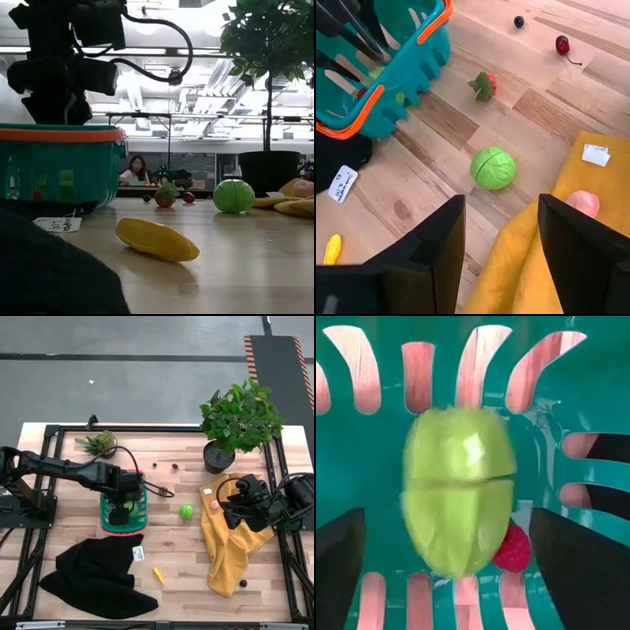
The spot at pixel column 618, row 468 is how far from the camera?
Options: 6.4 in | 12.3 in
6.4 in
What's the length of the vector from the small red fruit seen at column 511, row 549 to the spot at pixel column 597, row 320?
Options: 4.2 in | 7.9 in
4.2 in
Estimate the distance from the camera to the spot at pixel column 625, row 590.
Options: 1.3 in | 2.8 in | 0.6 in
2.8 in
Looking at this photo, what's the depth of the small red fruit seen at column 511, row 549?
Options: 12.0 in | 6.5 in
6.5 in
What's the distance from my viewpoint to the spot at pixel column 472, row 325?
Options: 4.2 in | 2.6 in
4.2 in
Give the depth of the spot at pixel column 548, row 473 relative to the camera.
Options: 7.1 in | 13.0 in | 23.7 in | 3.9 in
7.1 in
